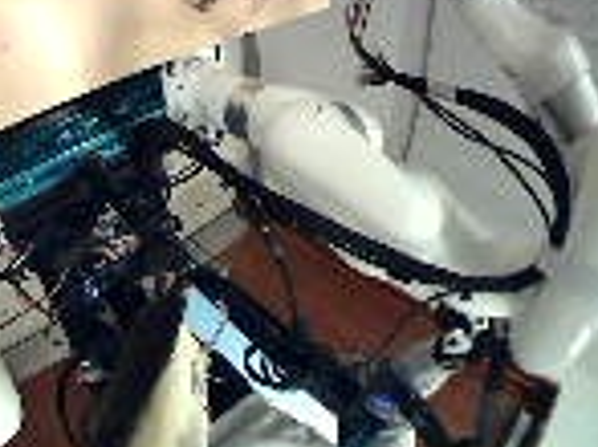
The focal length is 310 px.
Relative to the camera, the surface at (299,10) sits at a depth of five hundred forty-nine millimetres.
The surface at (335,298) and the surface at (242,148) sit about nine hundred sixty-eight millimetres from each other.
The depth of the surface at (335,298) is one thousand six hundred fourteen millimetres.
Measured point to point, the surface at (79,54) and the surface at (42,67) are forty-eight millimetres apart.
